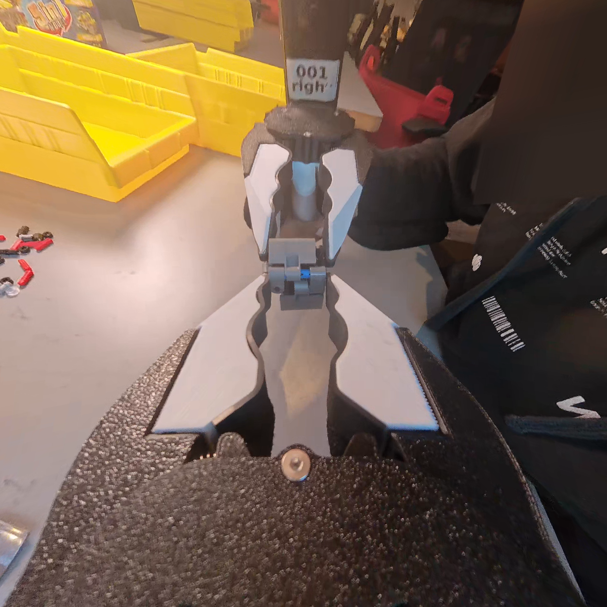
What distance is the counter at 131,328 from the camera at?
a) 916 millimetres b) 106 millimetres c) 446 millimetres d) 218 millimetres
d) 218 millimetres
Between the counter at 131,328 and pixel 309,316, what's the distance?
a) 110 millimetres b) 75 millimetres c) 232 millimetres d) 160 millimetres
d) 160 millimetres
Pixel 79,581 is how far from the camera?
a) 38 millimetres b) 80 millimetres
a) 38 millimetres
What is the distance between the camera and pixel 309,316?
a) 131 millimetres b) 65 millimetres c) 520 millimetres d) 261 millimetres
d) 261 millimetres
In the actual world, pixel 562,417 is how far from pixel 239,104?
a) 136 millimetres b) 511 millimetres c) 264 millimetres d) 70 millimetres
b) 511 millimetres
